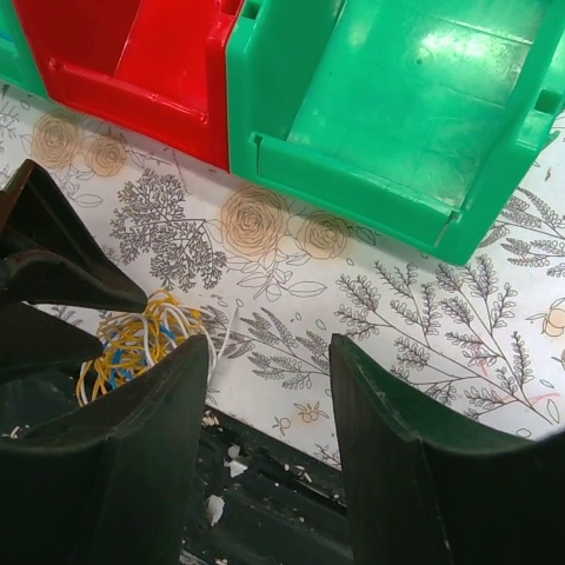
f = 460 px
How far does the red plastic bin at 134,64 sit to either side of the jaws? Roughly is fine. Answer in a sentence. The side offset from the fingertips to the red plastic bin at 134,64 works out to 3 inches to the left.
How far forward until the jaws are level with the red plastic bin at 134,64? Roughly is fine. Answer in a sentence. The fingertips would draw level with the red plastic bin at 134,64 after a forward move of 8 inches.
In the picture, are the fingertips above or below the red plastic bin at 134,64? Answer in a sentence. The fingertips appear below the red plastic bin at 134,64 in the picture.
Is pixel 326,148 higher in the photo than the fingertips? Yes.
